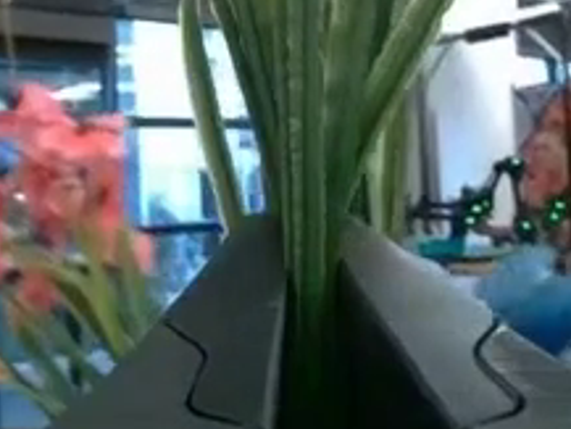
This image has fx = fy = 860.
> Please tell me the depth of the spot at (67, 267) as seen from the camera. Answer in cm. Number only.
34.7
> Please tell me the depth of the spot at (311, 159) as seen from the camera. Answer in cm. Number only.
10.3
> Please tell me the depth of the spot at (77, 75) as seen from the camera. Answer in cm. Number only.
507.4
> Please tell me the depth of the spot at (90, 185) as seen from the camera. Answer in cm. Number only.
33.8
> Please tell me the depth of the spot at (356, 106) as seen from the camera. Answer in cm. Number only.
10.6
> Please tell me the depth of the spot at (174, 180) as seen from the camera. Answer in cm. Number only.
552.1
> What depth does the camera see the spot at (219, 303) at, in cm? Number only.
7.9
> how far is the spot at (67, 267) from the spot at (90, 185) in real life
Answer in cm. Number only.
3.6
